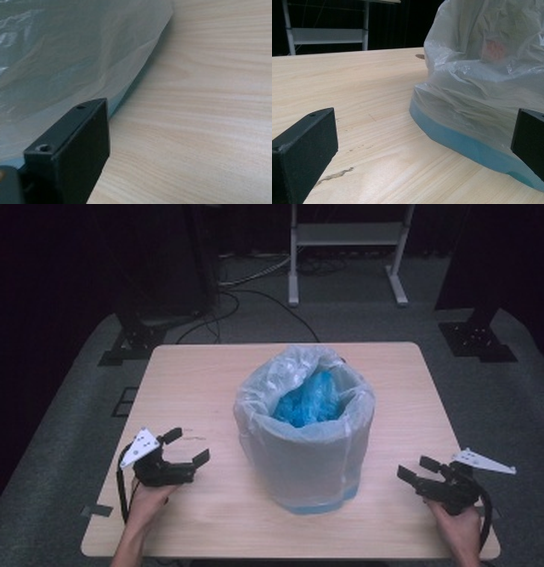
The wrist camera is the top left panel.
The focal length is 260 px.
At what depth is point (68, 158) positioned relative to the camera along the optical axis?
0.07 m

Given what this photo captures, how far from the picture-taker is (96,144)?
3.38 inches

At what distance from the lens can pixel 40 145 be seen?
69 mm

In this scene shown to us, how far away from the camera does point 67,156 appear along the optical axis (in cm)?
7.0

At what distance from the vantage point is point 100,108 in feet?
0.29
